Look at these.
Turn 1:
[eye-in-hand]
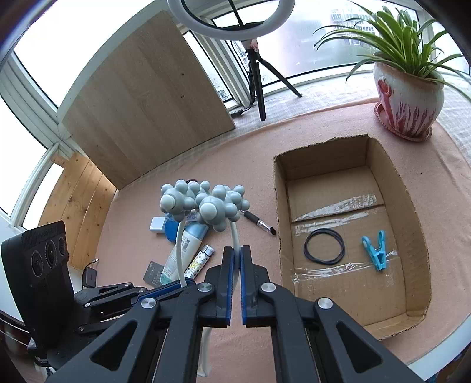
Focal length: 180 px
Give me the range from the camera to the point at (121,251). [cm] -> 43.7
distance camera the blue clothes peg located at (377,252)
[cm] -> 17.2
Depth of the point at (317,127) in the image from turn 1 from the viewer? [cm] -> 34.6
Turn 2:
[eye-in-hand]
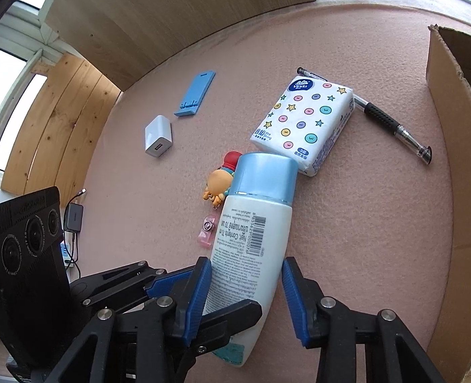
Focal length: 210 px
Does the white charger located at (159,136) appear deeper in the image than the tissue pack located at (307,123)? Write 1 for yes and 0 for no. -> 1
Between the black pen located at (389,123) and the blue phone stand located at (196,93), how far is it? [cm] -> 23.3
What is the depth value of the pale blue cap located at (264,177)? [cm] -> 11.7
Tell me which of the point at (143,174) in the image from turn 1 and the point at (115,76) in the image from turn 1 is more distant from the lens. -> point at (143,174) in the image from turn 1
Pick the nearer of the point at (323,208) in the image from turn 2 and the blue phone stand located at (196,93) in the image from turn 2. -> point at (323,208) in the image from turn 2
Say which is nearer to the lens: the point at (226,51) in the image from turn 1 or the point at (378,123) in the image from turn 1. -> point at (378,123) in the image from turn 1
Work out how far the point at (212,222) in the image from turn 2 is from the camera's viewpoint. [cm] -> 17.9
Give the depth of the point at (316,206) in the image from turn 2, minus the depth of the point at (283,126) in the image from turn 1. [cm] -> -25.3
